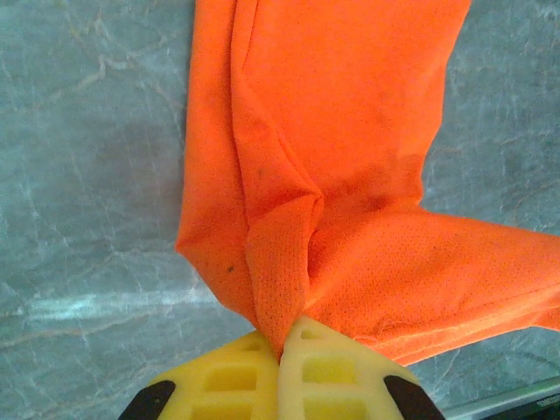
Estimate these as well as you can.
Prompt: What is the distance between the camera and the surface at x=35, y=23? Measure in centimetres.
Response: 14.3 centimetres.

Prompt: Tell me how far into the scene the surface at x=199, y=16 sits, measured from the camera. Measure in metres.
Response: Close to 0.163 metres.

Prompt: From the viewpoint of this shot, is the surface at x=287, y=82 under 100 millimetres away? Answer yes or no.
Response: No

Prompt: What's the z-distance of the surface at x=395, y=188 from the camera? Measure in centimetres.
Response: It's about 22.5 centimetres away.

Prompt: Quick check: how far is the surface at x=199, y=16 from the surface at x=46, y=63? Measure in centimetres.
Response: Estimated: 7.0 centimetres.

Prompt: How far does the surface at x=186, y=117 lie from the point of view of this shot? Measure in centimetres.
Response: 17.1 centimetres.

